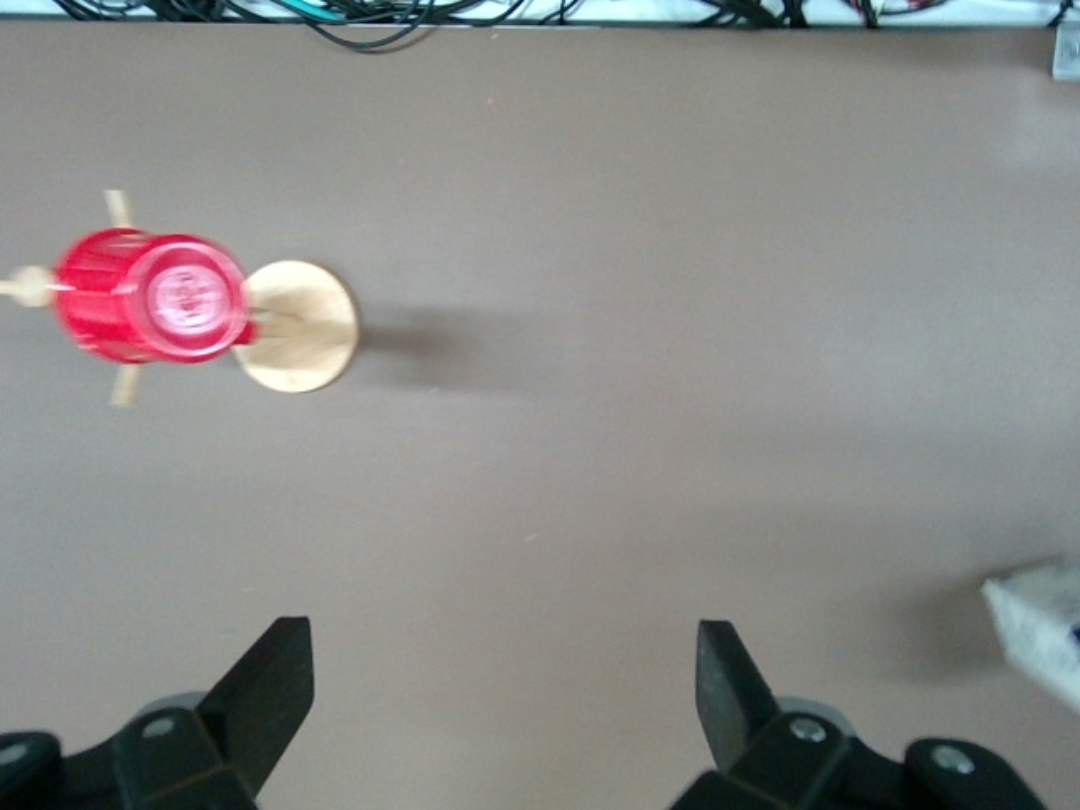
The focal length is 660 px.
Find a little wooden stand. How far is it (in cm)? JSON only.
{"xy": [301, 326], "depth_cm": 61.3}
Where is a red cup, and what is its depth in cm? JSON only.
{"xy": [147, 297], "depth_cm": 31.6}
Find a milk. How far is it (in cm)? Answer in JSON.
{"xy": [1038, 615], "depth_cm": 50.8}
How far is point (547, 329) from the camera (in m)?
0.600
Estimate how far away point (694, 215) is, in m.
0.581
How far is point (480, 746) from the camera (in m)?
0.632
